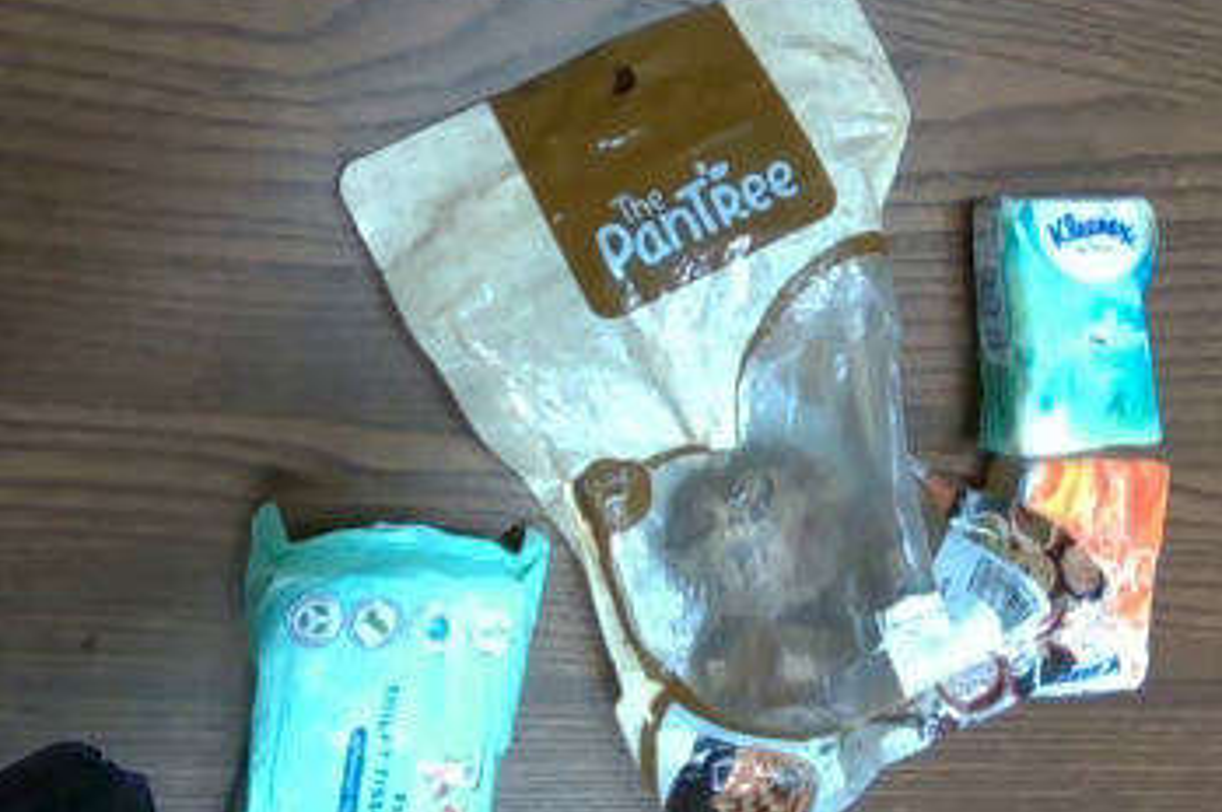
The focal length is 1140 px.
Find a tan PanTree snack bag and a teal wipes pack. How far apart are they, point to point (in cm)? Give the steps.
Tan PanTree snack bag: at (618, 229), depth ≈ 28.5 cm
Teal wipes pack: at (393, 607), depth ≈ 29.3 cm
Difference in the image plane ≈ 11.2 cm
Depth difference = 29.3 - 28.5 = 0.8 cm
Distance = √(difference in the image plane² + depth difference²) = √(11.2² + 0.8²) = 11.2 cm
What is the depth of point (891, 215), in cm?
33.9
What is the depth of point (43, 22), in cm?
27.0
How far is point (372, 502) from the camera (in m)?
0.31
